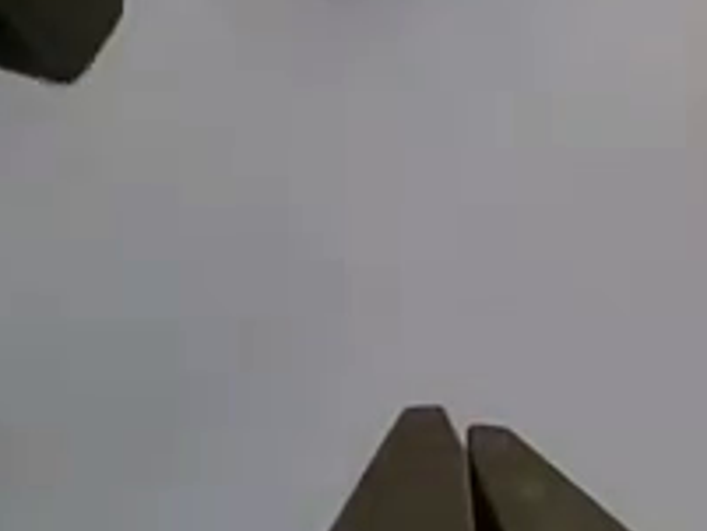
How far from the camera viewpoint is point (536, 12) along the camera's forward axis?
49.7 cm

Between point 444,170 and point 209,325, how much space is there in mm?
113

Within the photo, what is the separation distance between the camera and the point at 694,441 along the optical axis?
36.0 centimetres

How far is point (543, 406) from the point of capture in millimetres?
364

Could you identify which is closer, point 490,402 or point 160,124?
point 490,402

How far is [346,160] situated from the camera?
16.83 inches

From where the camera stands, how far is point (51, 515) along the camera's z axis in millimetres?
325

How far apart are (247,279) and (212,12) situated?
14.6cm

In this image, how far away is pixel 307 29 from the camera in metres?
0.47

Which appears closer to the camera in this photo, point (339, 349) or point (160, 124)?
point (339, 349)

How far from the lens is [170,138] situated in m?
0.43

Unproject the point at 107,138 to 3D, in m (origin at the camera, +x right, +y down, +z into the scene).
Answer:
(-0.092, -0.047, 0.424)

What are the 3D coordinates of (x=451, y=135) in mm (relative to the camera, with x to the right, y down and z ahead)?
(38, -50, 441)

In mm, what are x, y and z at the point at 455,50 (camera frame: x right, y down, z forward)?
(42, -89, 474)

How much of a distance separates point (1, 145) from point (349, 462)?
0.593ft

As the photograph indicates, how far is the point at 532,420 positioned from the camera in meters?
0.36

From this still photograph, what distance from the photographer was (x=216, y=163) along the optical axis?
420 millimetres

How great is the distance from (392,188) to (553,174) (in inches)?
2.51

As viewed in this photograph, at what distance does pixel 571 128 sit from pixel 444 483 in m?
0.38

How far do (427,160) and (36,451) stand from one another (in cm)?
18.1
